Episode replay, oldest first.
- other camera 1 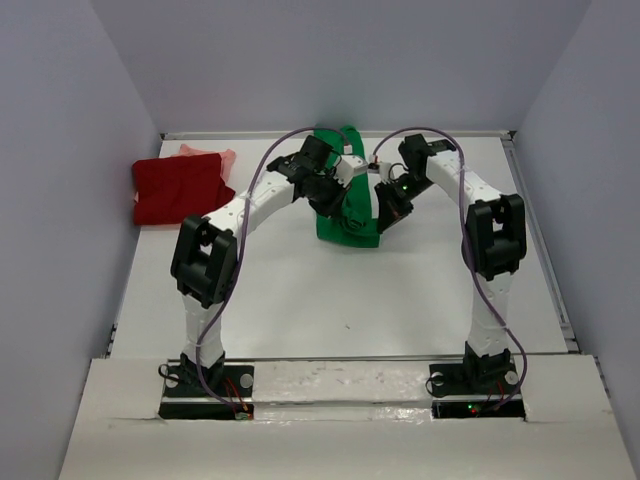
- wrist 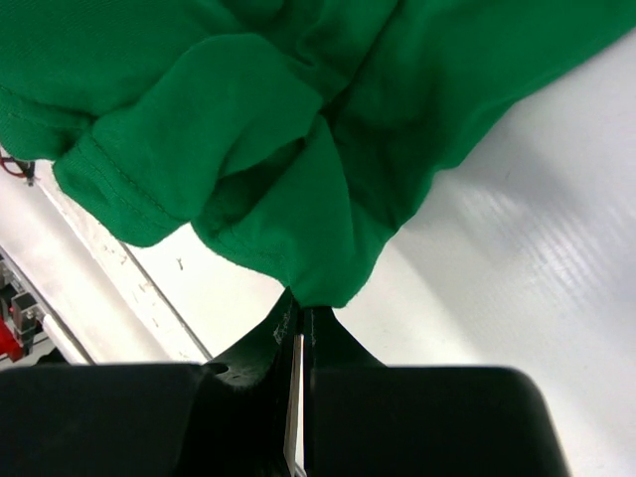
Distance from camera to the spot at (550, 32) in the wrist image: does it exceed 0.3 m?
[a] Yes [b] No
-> b
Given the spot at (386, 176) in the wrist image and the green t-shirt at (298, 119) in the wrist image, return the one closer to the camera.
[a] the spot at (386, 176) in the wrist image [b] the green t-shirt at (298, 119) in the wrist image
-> b
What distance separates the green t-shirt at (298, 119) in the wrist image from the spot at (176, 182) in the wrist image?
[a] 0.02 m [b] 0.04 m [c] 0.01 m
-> b
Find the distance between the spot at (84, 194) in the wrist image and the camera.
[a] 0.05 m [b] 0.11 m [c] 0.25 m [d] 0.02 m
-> b
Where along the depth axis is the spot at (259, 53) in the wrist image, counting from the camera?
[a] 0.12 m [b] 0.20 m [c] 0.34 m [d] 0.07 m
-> a
